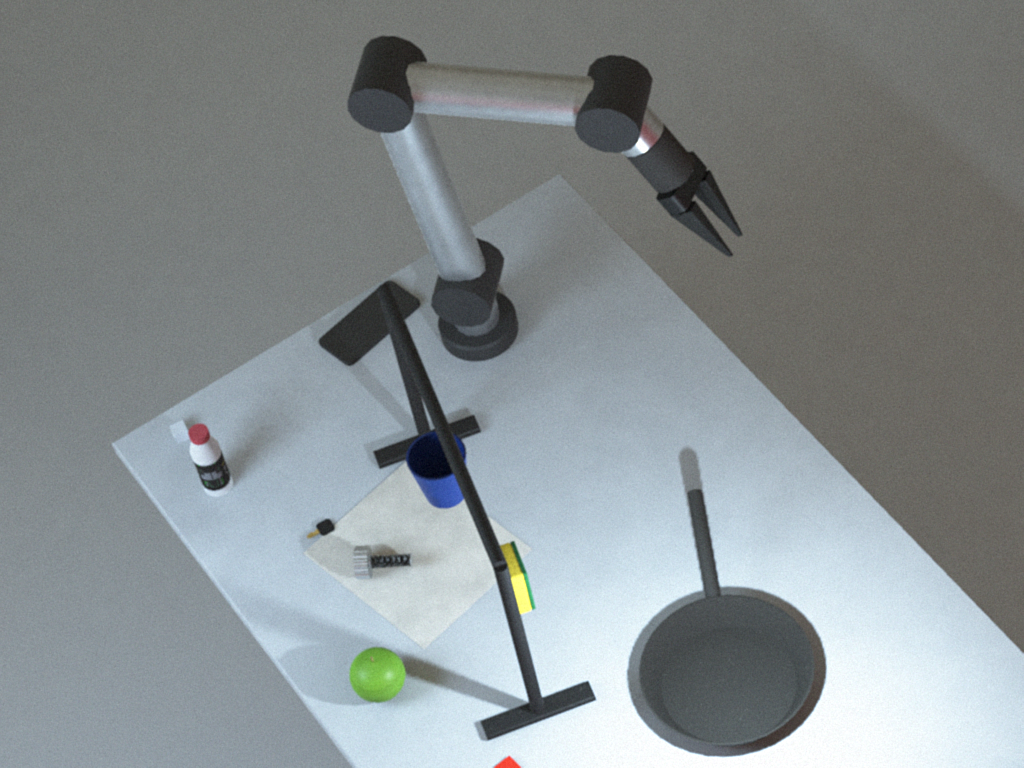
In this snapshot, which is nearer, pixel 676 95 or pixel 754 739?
pixel 754 739

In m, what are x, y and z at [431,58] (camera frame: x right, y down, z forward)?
(-0.159, -0.642, 5.905)

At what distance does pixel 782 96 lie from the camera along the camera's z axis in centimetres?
571.1

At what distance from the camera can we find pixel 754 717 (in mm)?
4077

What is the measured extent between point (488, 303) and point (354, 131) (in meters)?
1.472

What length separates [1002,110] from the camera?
18.408 ft

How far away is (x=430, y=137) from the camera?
13.785 ft

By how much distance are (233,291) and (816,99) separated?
116.4 centimetres

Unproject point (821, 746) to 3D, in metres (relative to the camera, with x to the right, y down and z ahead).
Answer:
(0.418, 0.489, 4.040)

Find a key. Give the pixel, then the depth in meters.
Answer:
(323, 528), 4.371 meters

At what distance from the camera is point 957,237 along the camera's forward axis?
5.443 metres

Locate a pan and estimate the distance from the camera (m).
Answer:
(725, 660), 4.138 m

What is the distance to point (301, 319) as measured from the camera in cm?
554.8

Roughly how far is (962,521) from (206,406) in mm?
1349

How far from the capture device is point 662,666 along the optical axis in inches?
163.01

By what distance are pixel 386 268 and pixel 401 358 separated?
1345 mm

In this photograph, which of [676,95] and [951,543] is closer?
[951,543]

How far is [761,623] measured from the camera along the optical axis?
415.2 cm

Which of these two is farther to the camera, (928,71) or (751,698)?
(928,71)
